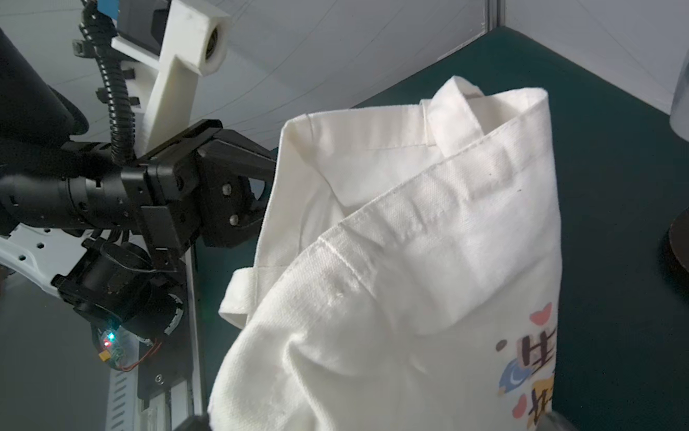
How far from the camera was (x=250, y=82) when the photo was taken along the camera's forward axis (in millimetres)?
684

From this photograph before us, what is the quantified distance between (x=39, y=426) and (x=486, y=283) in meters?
0.611

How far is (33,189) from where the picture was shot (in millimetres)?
240

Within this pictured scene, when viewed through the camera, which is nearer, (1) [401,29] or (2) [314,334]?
(2) [314,334]

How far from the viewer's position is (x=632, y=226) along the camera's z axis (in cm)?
42.0

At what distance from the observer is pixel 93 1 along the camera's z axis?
0.198 meters

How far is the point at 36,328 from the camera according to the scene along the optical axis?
0.592 m

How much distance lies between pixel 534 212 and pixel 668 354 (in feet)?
0.975

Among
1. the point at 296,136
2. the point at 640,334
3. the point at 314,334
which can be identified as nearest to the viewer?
the point at 314,334

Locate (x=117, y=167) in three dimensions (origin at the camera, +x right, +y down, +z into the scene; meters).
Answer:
(-0.144, -0.028, 0.232)

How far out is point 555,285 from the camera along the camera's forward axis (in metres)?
0.189

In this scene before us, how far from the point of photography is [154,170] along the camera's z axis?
20.9 cm

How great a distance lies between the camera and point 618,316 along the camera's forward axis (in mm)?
358

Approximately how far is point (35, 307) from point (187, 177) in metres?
0.634

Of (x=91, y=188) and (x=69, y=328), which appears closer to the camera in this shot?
(x=91, y=188)

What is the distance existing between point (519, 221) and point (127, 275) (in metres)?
0.425

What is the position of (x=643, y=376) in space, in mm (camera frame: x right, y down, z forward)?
(291, 146, 317)

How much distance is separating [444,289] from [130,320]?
1.380 ft

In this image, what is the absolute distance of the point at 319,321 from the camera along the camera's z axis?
0.468ft

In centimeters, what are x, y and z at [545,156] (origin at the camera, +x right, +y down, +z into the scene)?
(10.2, -2.7, 17.5)

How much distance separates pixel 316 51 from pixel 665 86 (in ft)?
1.868

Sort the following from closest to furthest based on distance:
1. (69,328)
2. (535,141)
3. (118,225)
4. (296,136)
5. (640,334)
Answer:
1. (535,141)
2. (296,136)
3. (118,225)
4. (640,334)
5. (69,328)

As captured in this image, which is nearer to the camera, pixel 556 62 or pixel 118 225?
pixel 118 225
